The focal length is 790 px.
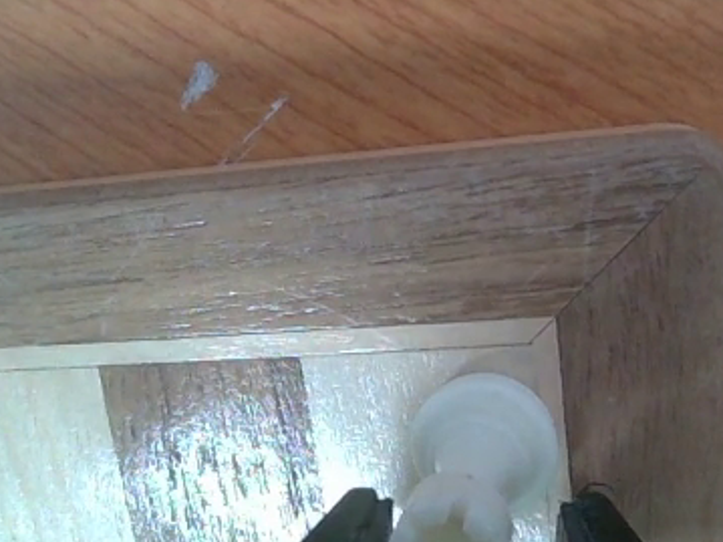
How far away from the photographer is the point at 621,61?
10.6cm

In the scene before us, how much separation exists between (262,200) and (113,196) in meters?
0.022

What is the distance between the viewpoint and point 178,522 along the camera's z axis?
0.115 meters

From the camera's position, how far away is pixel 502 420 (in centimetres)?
9.0

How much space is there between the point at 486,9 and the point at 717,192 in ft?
0.148

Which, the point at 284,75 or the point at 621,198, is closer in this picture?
the point at 621,198

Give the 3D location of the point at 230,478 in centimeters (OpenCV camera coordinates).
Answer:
(-1.7, 2.8, 11.1)

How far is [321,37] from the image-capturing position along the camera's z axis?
11.9cm

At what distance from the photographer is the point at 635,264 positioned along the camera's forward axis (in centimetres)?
8.8

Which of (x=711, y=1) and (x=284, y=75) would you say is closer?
(x=711, y=1)

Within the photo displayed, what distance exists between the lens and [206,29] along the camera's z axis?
12.5 centimetres

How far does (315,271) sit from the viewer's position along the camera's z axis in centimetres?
10.0

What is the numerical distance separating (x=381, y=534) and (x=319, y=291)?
3.2 centimetres

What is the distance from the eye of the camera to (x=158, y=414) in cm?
11.2

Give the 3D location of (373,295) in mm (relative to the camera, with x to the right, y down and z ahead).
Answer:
(2, 3, 99)

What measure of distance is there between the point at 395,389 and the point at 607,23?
0.190 feet

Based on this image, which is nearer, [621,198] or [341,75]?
[621,198]
